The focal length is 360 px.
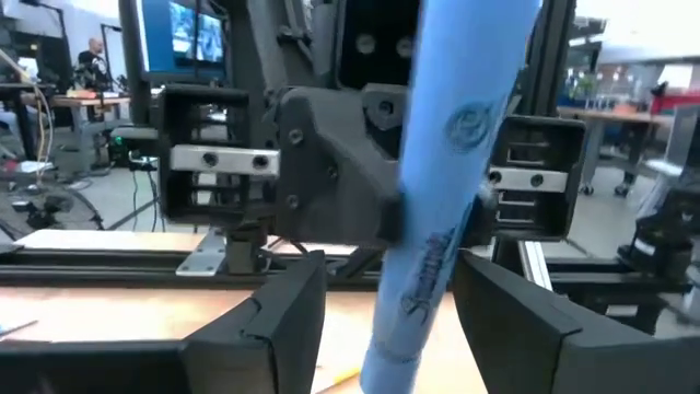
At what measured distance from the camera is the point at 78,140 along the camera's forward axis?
4152 millimetres

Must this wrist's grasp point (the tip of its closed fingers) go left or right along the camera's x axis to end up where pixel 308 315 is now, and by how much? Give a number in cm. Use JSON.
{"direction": "left", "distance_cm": 2.0}

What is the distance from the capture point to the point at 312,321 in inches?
3.31

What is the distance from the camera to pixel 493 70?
6.7 centimetres

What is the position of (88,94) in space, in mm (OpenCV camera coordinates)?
(-3302, -1318, 4365)

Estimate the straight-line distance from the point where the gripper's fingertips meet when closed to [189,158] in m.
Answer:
0.09

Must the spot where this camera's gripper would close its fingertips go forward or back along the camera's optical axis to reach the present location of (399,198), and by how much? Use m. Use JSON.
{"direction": "back", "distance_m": 0.027}

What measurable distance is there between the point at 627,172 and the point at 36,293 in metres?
4.70

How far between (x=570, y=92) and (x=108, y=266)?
5.12m

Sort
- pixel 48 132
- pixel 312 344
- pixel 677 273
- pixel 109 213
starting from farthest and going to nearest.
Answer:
pixel 48 132
pixel 109 213
pixel 677 273
pixel 312 344

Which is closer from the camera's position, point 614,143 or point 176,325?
point 176,325

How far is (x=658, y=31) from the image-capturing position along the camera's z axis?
12.507 ft

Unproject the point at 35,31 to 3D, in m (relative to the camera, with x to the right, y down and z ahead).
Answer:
(-3.663, -1.952, 4.052)

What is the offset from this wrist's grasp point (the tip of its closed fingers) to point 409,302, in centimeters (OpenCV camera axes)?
(0.4, 0.7, -1.8)

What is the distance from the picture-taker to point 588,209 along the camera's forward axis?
3541 mm

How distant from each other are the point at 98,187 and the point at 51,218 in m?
1.73

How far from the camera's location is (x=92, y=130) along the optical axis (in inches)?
169.03

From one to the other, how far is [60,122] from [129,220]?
92.60 inches

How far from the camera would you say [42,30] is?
409.9cm

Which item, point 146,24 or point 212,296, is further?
point 146,24

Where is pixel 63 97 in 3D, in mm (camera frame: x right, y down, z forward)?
(-3290, -1166, 3985)

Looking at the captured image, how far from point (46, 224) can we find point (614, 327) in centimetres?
263.8

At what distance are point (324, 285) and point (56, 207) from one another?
8.516 feet

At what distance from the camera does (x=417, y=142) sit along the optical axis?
7.6cm

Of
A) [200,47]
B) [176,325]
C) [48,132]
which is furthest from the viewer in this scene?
[48,132]

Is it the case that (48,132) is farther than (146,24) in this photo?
Yes

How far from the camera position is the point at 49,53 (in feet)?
12.99
